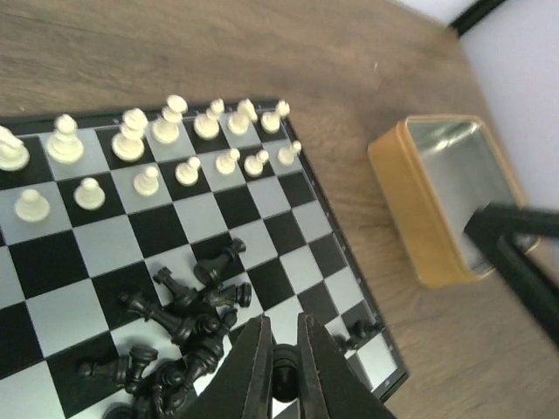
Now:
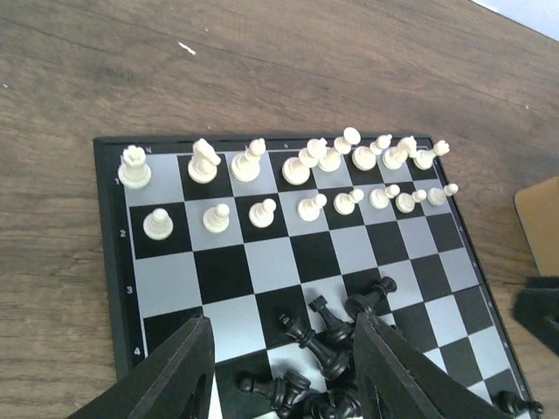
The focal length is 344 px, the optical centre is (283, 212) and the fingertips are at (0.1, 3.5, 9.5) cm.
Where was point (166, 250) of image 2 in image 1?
out of view
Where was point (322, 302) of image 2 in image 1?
[165, 273]
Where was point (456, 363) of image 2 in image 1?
[313, 306]
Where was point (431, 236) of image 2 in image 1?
[283, 193]
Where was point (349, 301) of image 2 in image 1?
[197, 268]
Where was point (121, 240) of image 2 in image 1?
out of view
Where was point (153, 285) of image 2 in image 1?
out of view
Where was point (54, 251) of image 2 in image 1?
out of view
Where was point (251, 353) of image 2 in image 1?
[91, 338]
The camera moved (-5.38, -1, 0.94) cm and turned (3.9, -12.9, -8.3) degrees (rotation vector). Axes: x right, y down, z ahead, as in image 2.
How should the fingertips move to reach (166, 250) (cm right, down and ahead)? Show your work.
Match in image 1: out of view, so can't triangulate
Depth by eye ≈ 19.5 cm
Right of the camera = (x - centre x) × depth / focal length = (166 - 283) × 19.5 / 344 = -6.6 cm
Down from the camera = (y - centre y) × depth / focal length = (250 - 212) × 19.5 / 344 = 2.2 cm
From the fingertips = (right, down, depth) - fingertips = (-6.6, 2.2, 19.5) - (0.1, 3.5, 9.5) = (-6.7, -1.3, 10.0) cm
Between the fingers? no
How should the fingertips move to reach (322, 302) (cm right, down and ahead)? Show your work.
Match in image 1: (165, 273)
Lens distortion: small
Without the rotation = (165, 273) rotated by (-3.9, 12.9, 8.3) degrees = (237, 282)
Disparity in x = 237 - 322 = -85 px
Pixels from centre = 237 - 283 = -46 px
Depth = (focal length × move right - pixels from centre × move ahead) / disparity = (344 × (-5.38) - (-46) × 0.94) / (-85) = (-1850.72 - (-43.24)) / (-85) = -1807.48 / (-85) = 21.3 cm
Right of the camera = (x - centre x) × depth / focal length = (322 - 283) × 21.3 / 344 = 2.4 cm
Down from the camera = (y - centre y) × depth / focal length = (302 - 212) × 21.3 / 344 = 5.6 cm
From the fingertips = (right, down, depth) - fingertips = (2.4, 5.6, 21.3) - (0.1, 3.5, 9.5) = (2.3, 2.1, 11.8) cm
Between the fingers? no
